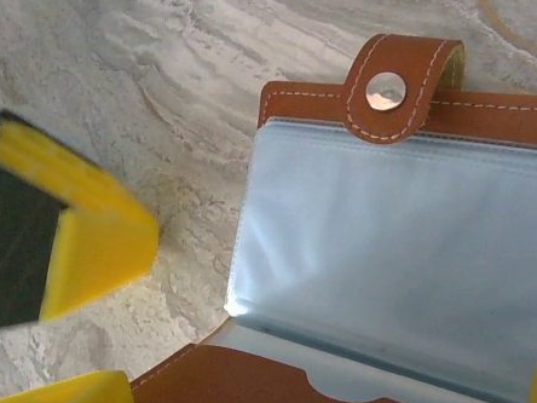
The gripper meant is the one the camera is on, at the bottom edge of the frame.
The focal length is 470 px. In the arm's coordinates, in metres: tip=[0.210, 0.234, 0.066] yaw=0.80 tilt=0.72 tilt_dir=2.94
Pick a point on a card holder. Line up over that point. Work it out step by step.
Card holder: pixel (419, 235)
Spot straight below the gripper: (393, 359)
Gap right in the image ≈ 0.010 m
Gap up in the image ≈ 0.033 m
Image right, in the arm's axes = (cos(yaw), sin(yaw)) = (cos(0.80), sin(0.80)) = (0.697, 0.717)
Image up, in the arm's axes = (-sin(yaw), cos(yaw)) = (-0.717, 0.697)
Move = gap right × image right + gap up × image up = 0.010 × (0.697, 0.717) + 0.033 × (-0.717, 0.697) = (-0.017, 0.030) m
Target = tip + move = (0.210, 0.234) + (-0.017, 0.030) = (0.193, 0.264) m
Distance to move = √((-0.017)² + 0.030²) = 0.034 m
Lined up before the move (within 0.02 m)? 0.034 ≥ 0.02, so no
